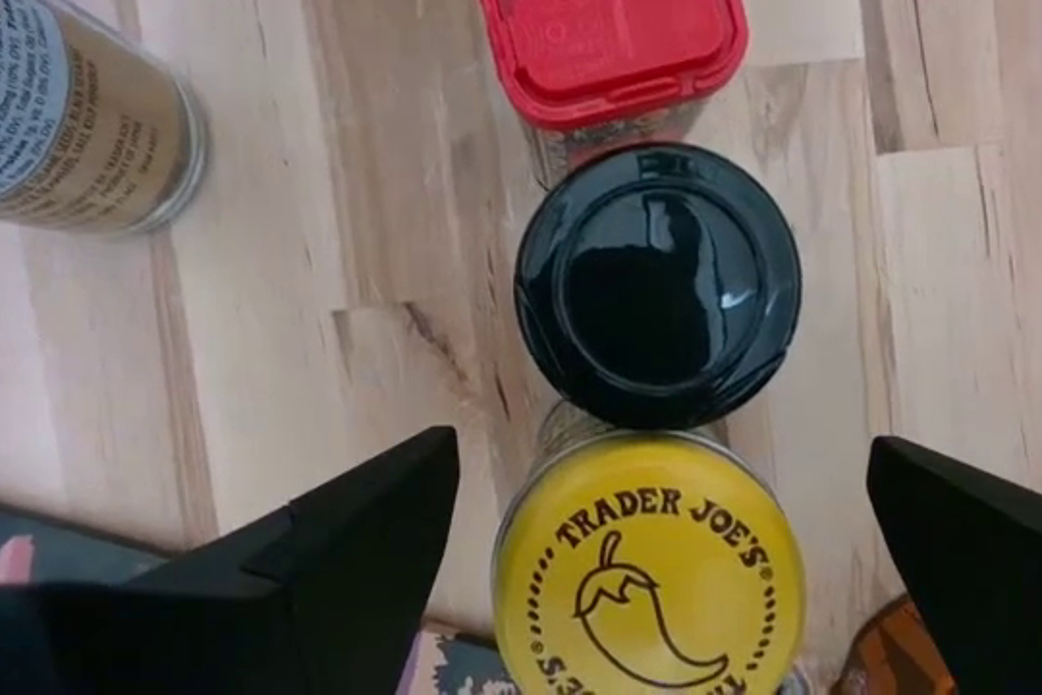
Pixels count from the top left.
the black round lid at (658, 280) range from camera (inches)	4
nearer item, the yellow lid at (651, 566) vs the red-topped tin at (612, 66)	yellow lid
